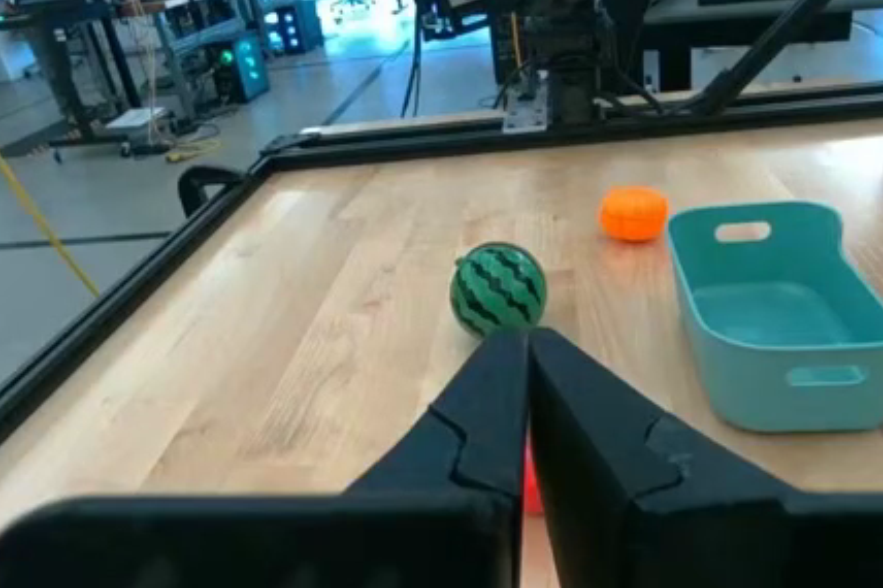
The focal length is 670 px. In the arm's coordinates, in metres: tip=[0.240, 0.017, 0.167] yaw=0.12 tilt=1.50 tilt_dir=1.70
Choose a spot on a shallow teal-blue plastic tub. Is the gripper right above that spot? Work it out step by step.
Shallow teal-blue plastic tub: at (844, 370)
Going straight down, the gripper lands: below the picture
Offset right in the picture: about 0.143 m
Offset up in the picture: about 0.158 m
Picture right, in the arm's axes = (cos(yaw), sin(yaw)) = (cos(0.12), sin(0.12)) = (0.993, 0.120)
Picture up, in the arm's axes = (-sin(yaw), cos(yaw)) = (-0.120, 0.993)
Move = offset right * picture right + offset up * picture up = 0.143 * (0.993, 0.120) + 0.158 * (-0.120, 0.993) = (0.123, 0.174) m
Goal = tip + move = (0.240, 0.017) + (0.123, 0.174) = (0.363, 0.191) m
Length of the move = sqrt(0.123^2 + 0.174^2) = 0.213 m
Lined up (within 0.02 m)? 0.213 >= 0.02, so no
